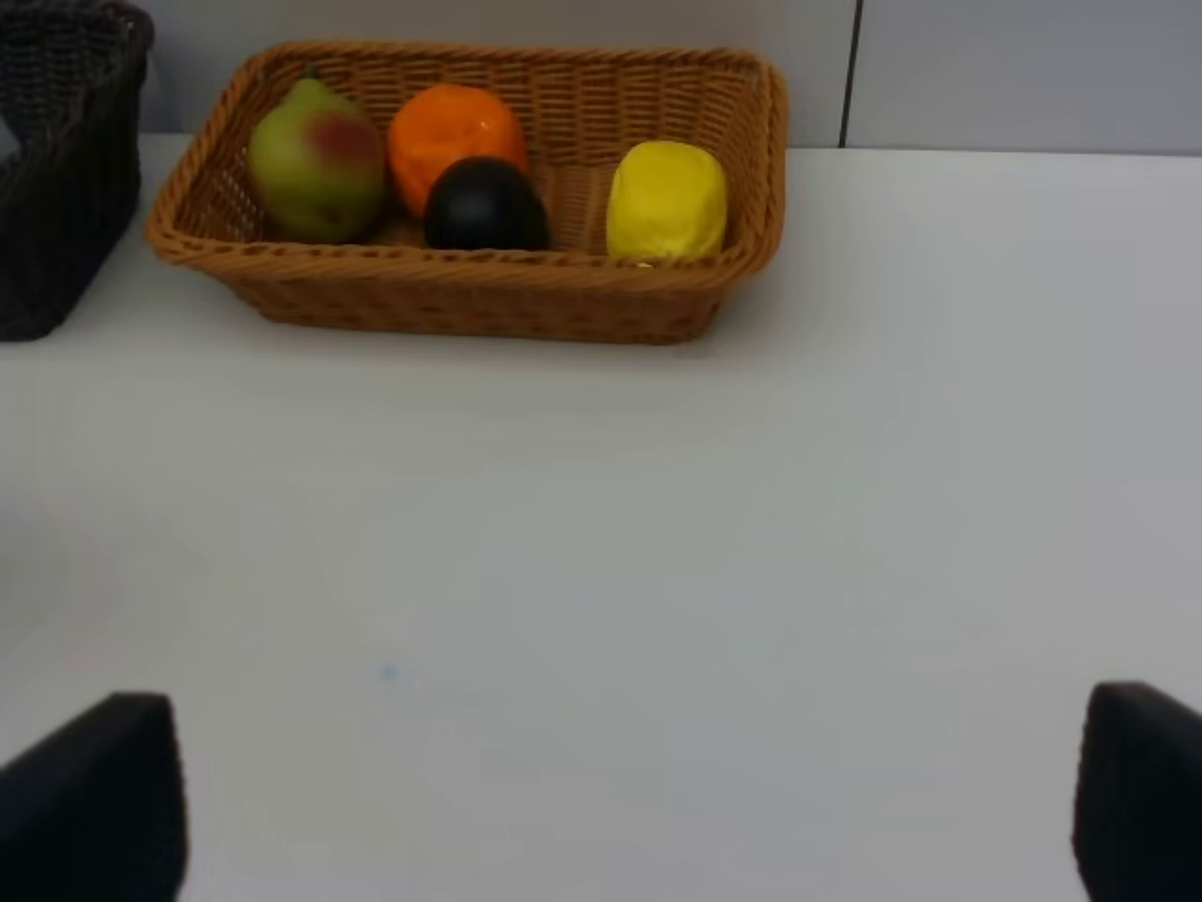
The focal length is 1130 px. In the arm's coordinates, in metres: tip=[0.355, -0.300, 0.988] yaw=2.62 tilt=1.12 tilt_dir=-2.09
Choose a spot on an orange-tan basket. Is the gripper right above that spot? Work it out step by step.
Orange-tan basket: at (472, 303)
Going straight down, the gripper lands: below the picture
Error right in the picture ≈ -0.065 m
Error up in the picture ≈ 0.347 m
Picture right, in the arm's axes = (cos(yaw), sin(yaw)) = (cos(2.62), sin(2.62)) = (-0.867, 0.498)
Picture up, in the arm's axes = (-sin(yaw), cos(yaw)) = (-0.498, -0.867)
Move = error right × picture right + error up × picture up = -0.065 × (-0.867, 0.498) + 0.347 × (-0.498, -0.867) = (-0.116, -0.333) m
New position = tip + move = (0.355, -0.300) + (-0.116, -0.333) = (0.239, -0.633) m
Length of the move = √((-0.116)² + (-0.333)²) = 0.353 m
Lined up (within 0.02 m)? 0.353 ≥ 0.02, so no
